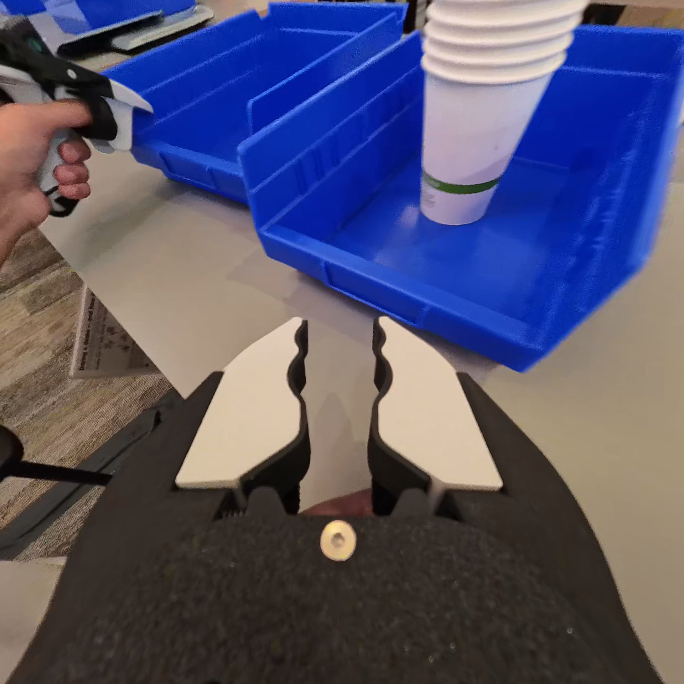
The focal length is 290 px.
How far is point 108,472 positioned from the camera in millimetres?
906

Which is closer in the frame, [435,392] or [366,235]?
[435,392]

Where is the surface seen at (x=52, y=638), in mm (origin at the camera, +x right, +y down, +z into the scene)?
(-42, 43, 42)

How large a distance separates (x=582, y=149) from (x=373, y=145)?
0.690 ft

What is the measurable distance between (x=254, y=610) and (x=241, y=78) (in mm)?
546

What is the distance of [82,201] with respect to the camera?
35.7cm

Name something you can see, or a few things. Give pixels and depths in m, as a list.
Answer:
- grey table (185,266): 0.278 m

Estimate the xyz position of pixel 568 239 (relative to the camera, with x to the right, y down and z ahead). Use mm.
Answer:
(164, -74, 208)

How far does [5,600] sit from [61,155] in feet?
1.15

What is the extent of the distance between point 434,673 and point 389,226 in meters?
0.29

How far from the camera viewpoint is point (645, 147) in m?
0.17

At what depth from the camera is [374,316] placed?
8.99 inches

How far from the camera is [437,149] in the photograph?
0.743ft

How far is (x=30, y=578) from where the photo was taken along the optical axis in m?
0.19

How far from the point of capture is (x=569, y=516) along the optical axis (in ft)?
0.18

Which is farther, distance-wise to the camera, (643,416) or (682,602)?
(643,416)

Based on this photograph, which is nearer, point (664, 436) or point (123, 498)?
point (123, 498)

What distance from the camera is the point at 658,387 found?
0.18m
